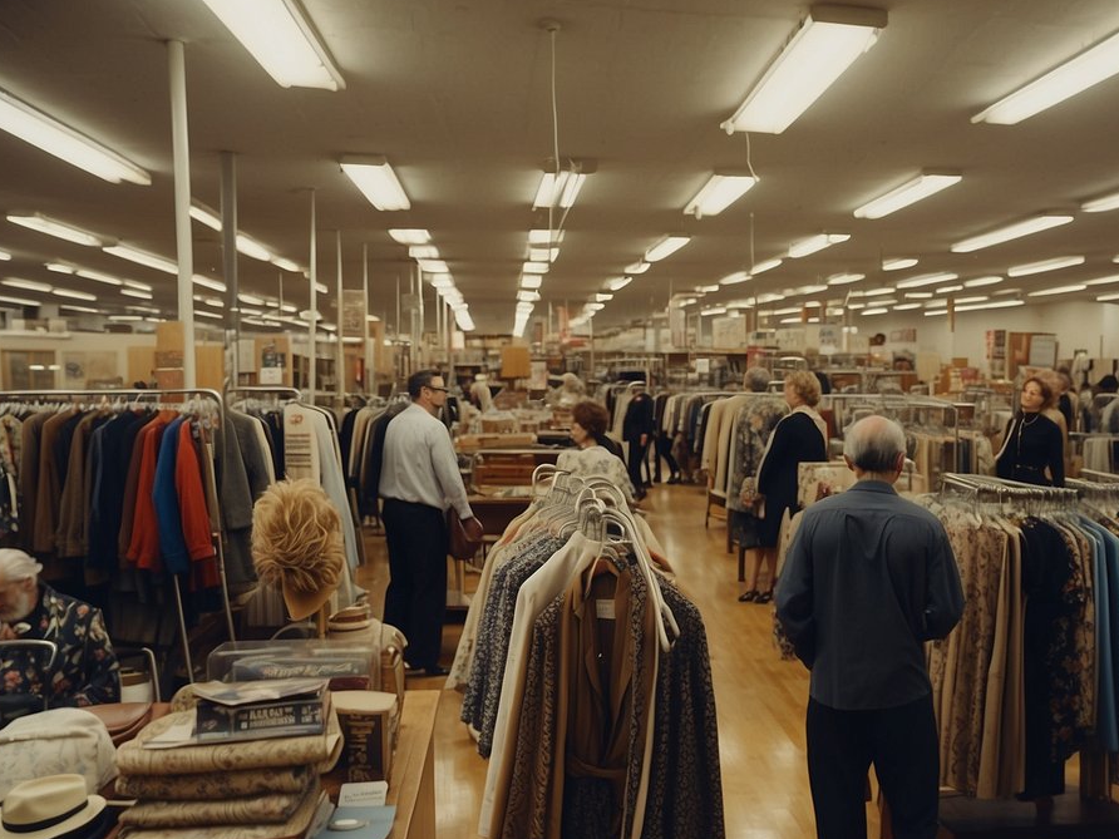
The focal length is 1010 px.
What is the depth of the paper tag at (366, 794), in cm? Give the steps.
Opposite edges: (338, 796), (387, 793)
Real size ≈ 12.5 cm
Size in the image = √((387 - 338)² + (796 - 793)²) = 49 px
Distance from the camera = focal length × real size / size in the image = 1010 × 12.5 / 49 = 257.7 cm
